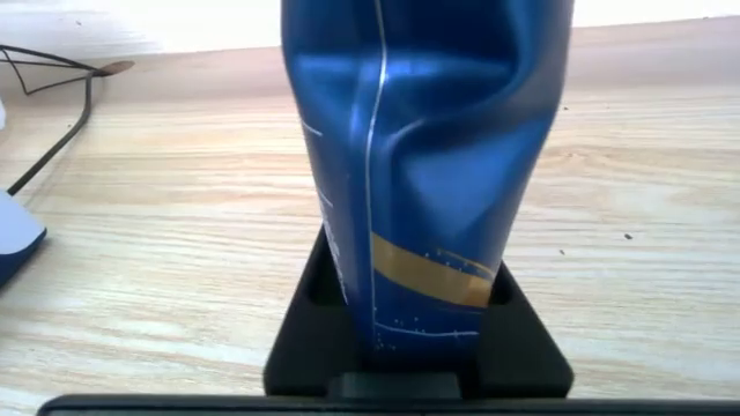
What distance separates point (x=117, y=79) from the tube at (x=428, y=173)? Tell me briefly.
Just about 0.526 m.
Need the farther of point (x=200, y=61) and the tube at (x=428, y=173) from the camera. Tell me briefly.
Point (x=200, y=61) is more distant.
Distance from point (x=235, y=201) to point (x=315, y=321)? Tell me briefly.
I get 0.194 m.
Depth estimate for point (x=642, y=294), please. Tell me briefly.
Approximately 0.170 m.
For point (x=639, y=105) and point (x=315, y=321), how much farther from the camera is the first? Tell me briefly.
0.190 m, approximately.
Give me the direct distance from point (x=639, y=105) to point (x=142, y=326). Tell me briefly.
They're about 0.345 m apart.
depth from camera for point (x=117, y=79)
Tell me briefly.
Maybe 0.450 m.
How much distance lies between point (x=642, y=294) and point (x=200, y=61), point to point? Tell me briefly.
I get 0.479 m.
